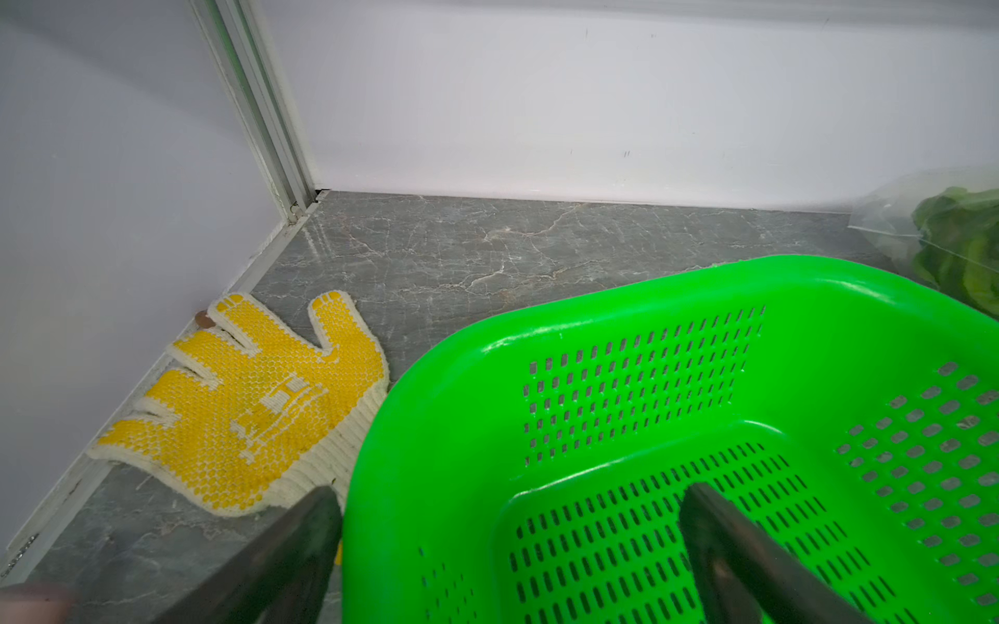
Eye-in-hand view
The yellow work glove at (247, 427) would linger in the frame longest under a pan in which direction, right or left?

left

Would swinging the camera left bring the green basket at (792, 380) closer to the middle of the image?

no

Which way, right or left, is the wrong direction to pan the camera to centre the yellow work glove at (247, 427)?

right

